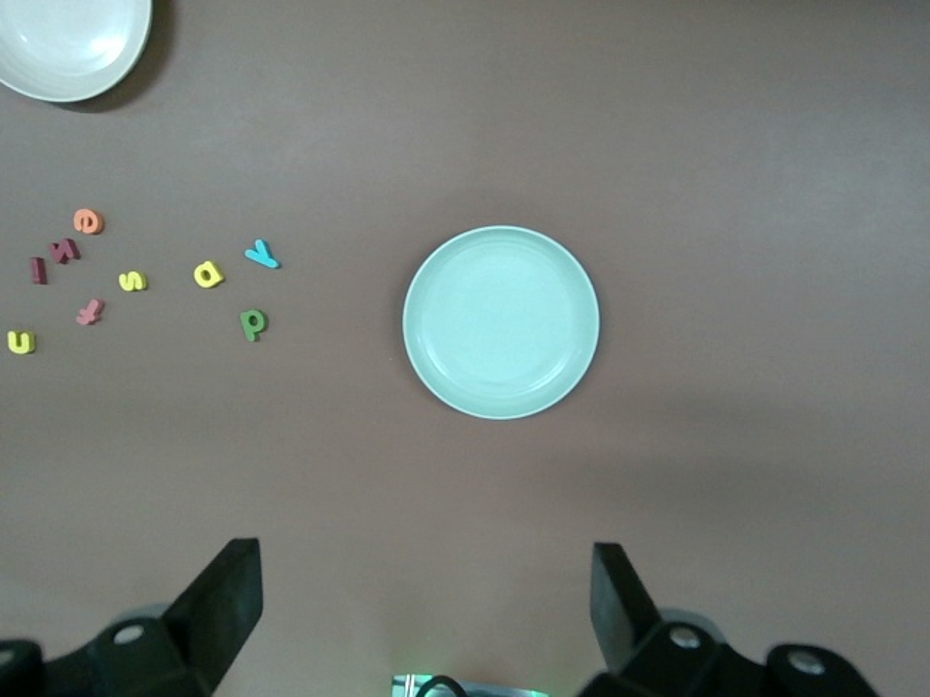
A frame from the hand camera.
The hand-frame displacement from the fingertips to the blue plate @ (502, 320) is 5 cm right, 4 cm up and 43 cm forward.
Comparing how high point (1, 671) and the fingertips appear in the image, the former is lower.
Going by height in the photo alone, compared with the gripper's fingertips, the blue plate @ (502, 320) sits higher.
